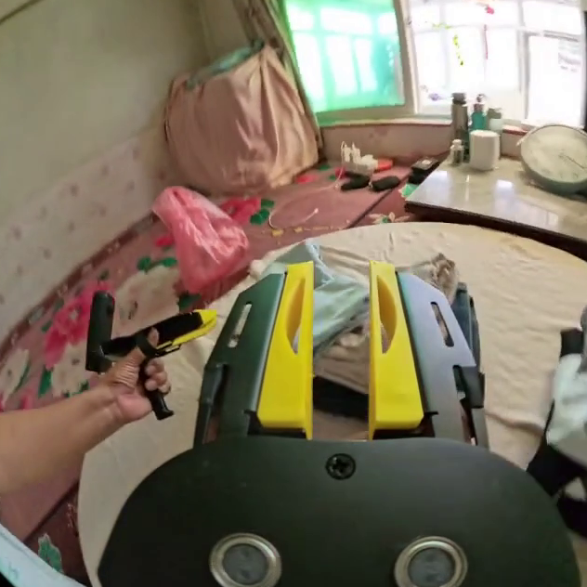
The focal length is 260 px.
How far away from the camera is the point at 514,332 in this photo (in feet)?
1.276

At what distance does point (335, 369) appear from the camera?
37.1 cm

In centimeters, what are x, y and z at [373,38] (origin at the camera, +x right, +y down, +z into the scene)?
(42.3, -151.4, 103.3)

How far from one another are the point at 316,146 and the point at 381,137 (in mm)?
486

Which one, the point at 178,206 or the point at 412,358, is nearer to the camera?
the point at 412,358

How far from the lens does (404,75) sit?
105.1 cm

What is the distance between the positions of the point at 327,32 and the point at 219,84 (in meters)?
0.802

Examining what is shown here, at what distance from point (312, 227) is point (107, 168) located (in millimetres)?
1859

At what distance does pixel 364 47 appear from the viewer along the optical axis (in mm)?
1108

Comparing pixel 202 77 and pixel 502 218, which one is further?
pixel 202 77

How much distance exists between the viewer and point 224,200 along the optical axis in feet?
5.379

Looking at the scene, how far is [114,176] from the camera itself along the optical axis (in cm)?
174.9

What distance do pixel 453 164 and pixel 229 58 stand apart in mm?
1573

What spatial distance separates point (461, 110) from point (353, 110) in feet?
2.504

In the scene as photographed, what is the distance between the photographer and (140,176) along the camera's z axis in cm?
188.4

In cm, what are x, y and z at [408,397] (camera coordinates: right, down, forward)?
(3.0, 2.8, 6.3)

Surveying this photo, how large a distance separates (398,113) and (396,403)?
168.5 centimetres

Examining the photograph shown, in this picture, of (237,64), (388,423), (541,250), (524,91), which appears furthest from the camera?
(237,64)

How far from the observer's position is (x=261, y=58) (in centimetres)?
122.2

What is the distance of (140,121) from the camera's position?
1.663 meters

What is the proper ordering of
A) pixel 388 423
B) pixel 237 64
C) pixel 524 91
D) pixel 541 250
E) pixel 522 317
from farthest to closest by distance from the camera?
pixel 237 64 → pixel 524 91 → pixel 541 250 → pixel 522 317 → pixel 388 423

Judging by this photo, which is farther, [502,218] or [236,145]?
[236,145]

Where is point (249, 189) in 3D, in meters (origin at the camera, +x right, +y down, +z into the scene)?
(-0.292, -0.644, 1.566)
